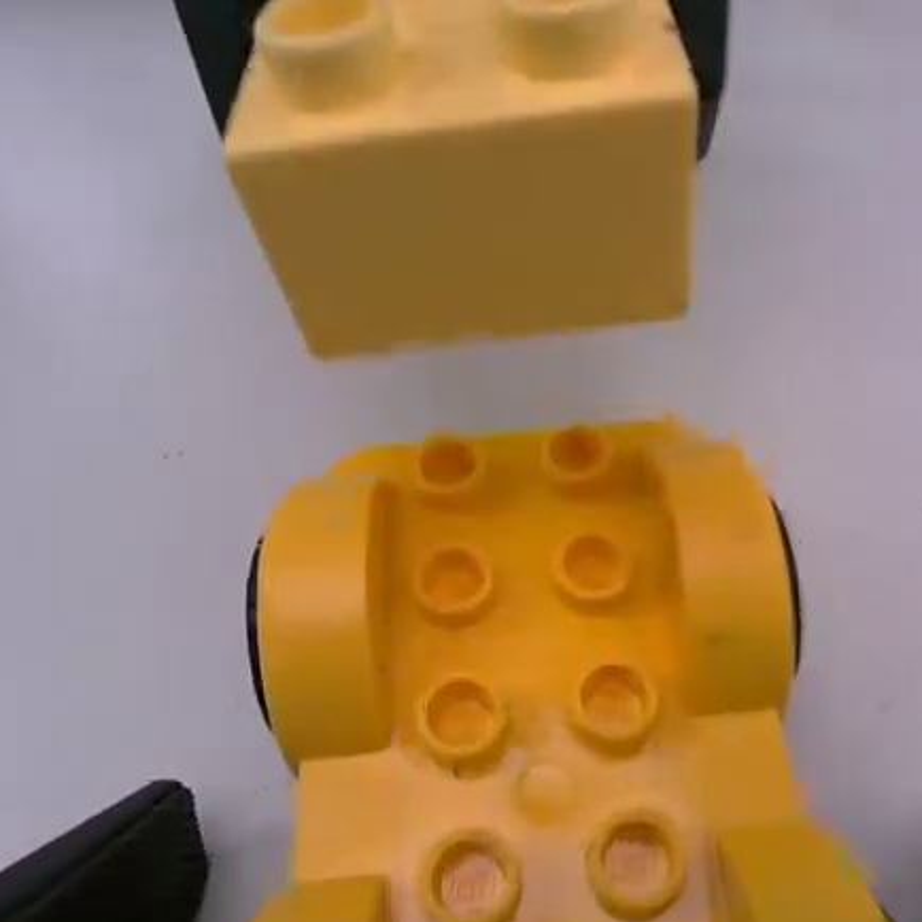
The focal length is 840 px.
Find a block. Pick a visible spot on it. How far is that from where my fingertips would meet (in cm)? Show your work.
Where the fingertips would meet: at (569, 825), depth ≈ 9.5 cm
Block: at (459, 168), depth ≈ 5.8 cm
Forward = object depth - fingertip depth = 5.8 - 9.5 = -3.7 cm
Right of the fingertips ≈ -0.8 cm
Down from the fingertips ≈ -5.9 cm
Straight-line distance = √(forward² + right² + down²) = √((-3.7)² + (-0.8)² + (-5.9)²) = 7.0 cm
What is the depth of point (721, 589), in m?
0.087
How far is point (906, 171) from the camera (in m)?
0.176
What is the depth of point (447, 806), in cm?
8.3
